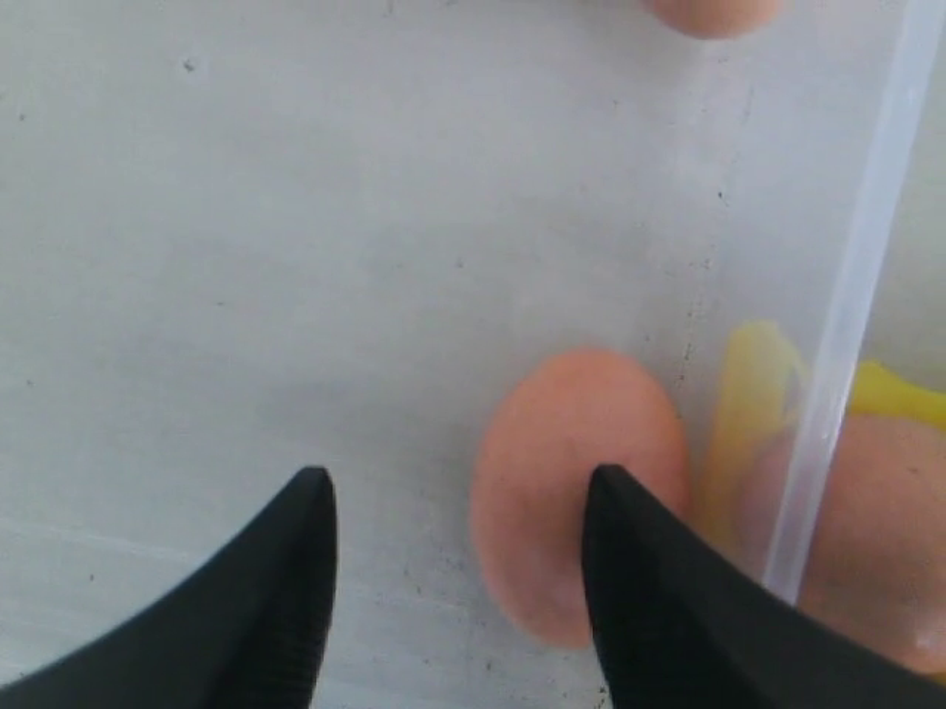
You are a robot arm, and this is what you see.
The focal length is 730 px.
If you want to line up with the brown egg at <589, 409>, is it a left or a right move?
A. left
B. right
B. right
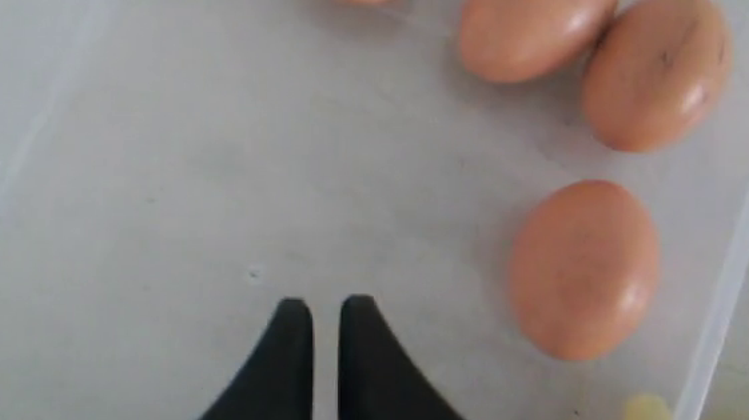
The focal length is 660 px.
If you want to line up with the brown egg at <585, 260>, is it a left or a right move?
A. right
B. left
A. right
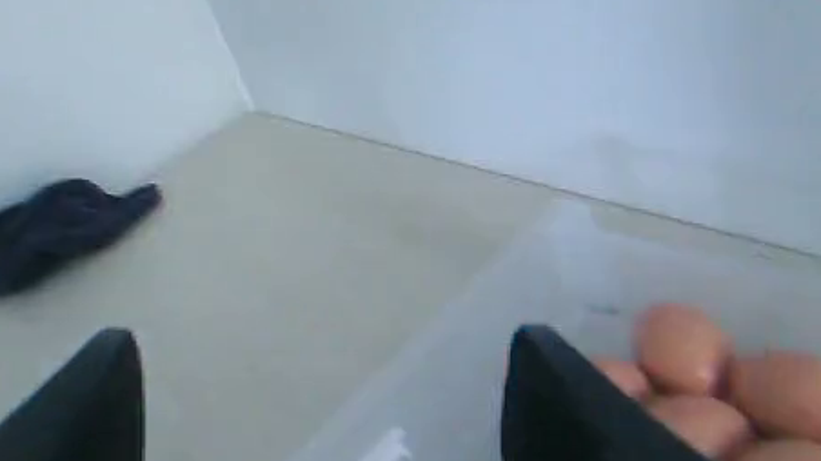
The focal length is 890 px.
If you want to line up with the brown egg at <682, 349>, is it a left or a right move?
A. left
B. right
B. right
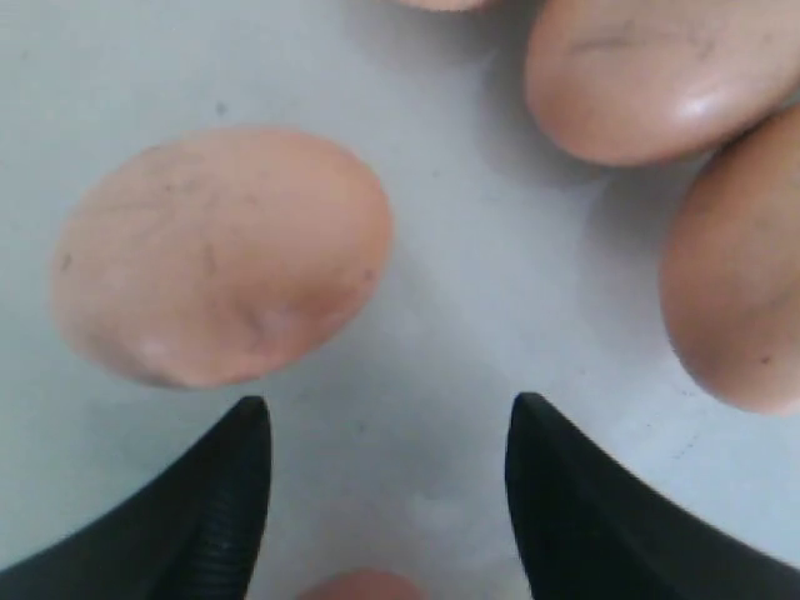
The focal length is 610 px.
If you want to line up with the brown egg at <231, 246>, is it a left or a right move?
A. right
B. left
B. left
